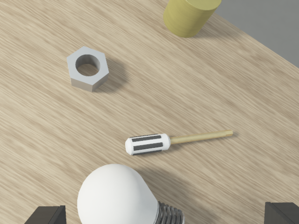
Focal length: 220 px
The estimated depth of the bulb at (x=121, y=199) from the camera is 15.6 cm.
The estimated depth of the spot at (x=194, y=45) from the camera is 28.9 cm.
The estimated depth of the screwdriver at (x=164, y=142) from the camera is 22.2 cm.
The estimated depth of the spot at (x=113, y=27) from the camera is 26.3 cm.
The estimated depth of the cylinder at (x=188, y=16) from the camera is 25.2 cm.
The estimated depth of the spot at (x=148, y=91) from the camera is 25.2 cm.
